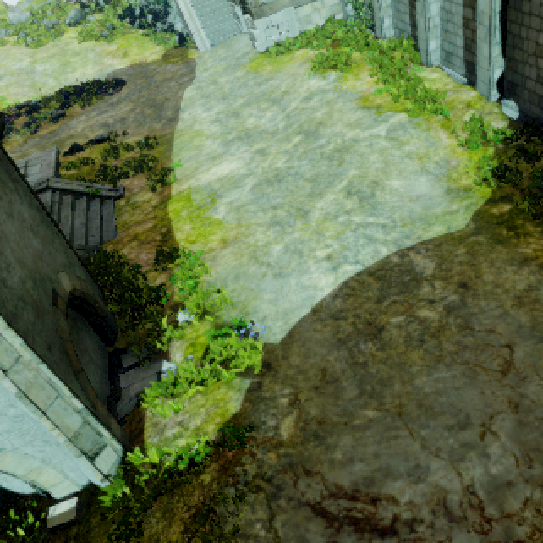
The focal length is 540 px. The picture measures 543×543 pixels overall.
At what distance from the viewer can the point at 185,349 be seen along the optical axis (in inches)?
455

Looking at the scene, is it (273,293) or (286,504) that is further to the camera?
(273,293)

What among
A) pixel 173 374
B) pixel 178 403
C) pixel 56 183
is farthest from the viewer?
pixel 56 183

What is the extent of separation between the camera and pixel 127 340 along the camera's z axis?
12.3 meters

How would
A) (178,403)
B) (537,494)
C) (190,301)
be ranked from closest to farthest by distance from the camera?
(537,494)
(178,403)
(190,301)

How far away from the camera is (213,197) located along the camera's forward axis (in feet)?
50.4

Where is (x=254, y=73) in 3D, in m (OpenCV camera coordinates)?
(-0.61, -8.39, 23.09)

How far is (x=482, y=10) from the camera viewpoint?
14.0m

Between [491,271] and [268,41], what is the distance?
56.9 feet

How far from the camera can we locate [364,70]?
19.1 m

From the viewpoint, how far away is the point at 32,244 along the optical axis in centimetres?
986

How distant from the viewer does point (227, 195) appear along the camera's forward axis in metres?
15.2

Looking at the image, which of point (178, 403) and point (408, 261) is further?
point (408, 261)

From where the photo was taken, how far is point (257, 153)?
1673cm

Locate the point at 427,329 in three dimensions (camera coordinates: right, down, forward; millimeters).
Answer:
(2991, 1090, 10031)

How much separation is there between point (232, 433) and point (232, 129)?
12.9 m

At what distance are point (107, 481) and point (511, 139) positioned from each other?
485 inches

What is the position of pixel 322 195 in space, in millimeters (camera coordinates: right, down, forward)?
(1356, -1956, 13784)

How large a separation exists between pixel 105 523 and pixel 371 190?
30.0ft

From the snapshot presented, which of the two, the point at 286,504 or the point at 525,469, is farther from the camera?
the point at 286,504

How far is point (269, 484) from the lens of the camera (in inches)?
334

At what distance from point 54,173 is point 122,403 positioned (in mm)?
9919

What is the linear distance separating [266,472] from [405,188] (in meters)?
7.97
